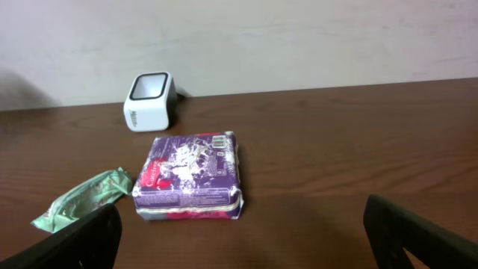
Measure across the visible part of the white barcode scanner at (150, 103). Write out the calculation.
Actual size ≈ 12.7 cm
Edge pixels: (150, 73), (150, 131)
Apparent size = 131 − 73 = 58 px
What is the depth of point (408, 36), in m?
0.515
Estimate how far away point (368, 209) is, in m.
0.092
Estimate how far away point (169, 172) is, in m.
0.289
